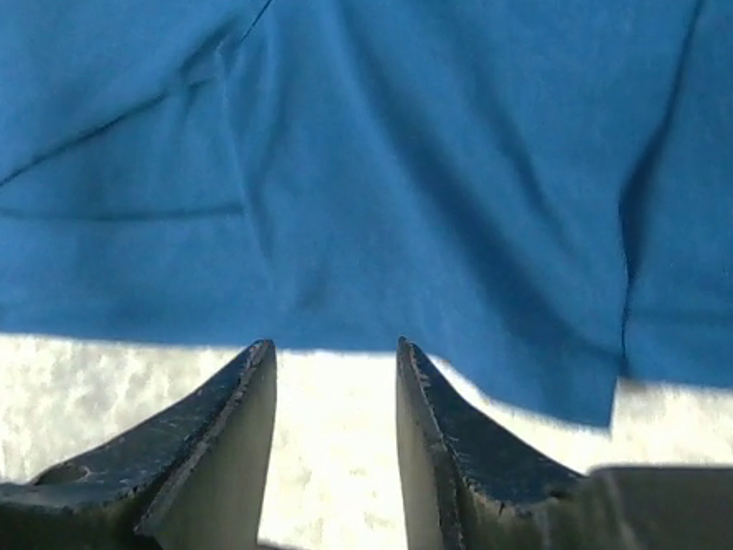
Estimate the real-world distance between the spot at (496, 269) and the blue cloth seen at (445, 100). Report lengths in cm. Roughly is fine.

About 6 centimetres.

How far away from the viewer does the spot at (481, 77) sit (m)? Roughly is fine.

About 0.22 metres.

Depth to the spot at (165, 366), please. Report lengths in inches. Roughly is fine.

About 15 inches.

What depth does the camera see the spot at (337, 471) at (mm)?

About 325 millimetres.

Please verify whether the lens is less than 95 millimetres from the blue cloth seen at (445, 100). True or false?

False.

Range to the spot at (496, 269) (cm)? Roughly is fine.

About 23 centimetres.

